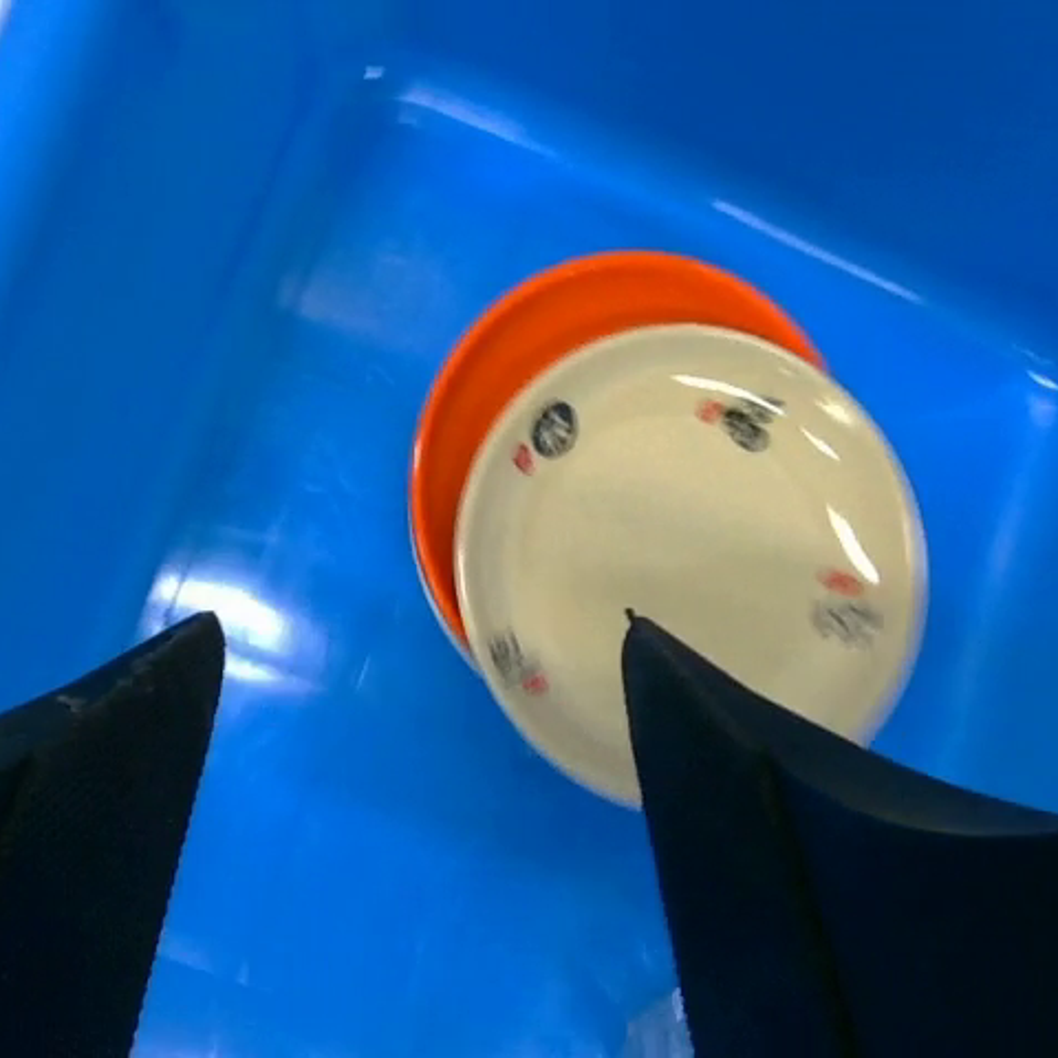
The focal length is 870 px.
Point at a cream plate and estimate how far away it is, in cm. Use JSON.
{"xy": [686, 479], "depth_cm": 28.4}
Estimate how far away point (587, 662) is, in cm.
27.8
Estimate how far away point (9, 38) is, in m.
0.163
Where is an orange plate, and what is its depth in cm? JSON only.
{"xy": [598, 296], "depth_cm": 29.0}
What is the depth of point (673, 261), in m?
0.292
